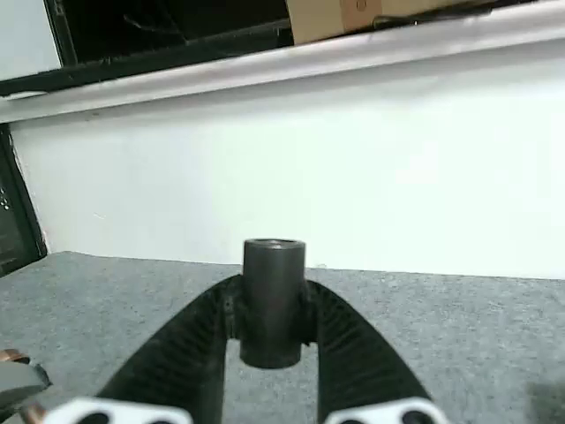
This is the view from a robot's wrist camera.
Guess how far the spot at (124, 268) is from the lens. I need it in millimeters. 597
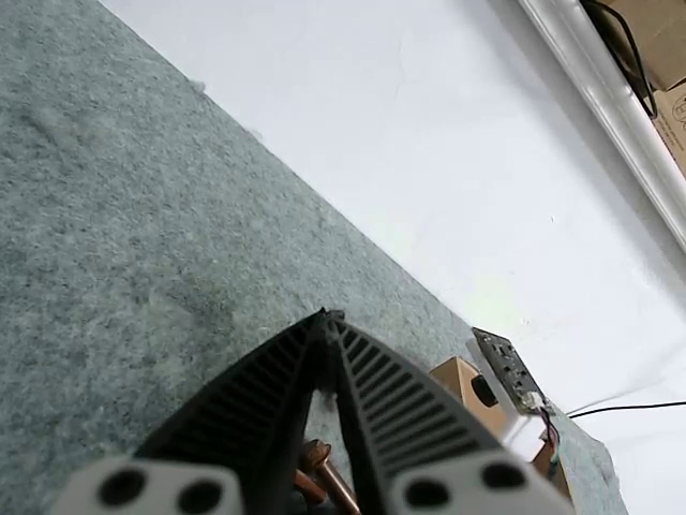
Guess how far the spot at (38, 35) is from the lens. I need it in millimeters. 300
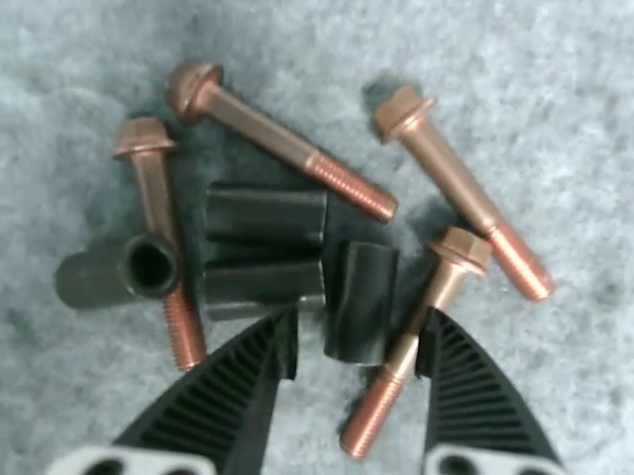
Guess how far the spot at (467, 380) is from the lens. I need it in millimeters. 96
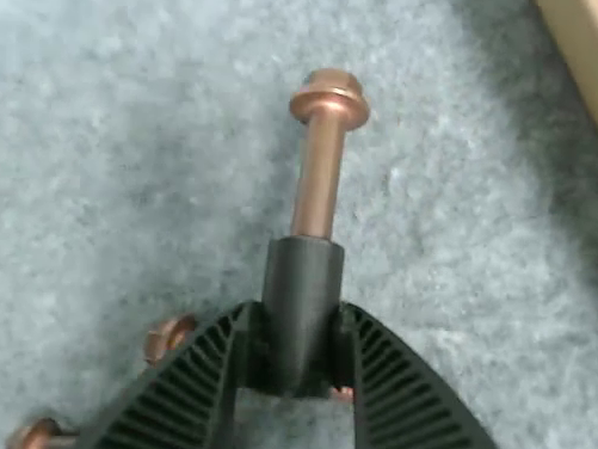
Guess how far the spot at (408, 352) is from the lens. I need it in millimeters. 105
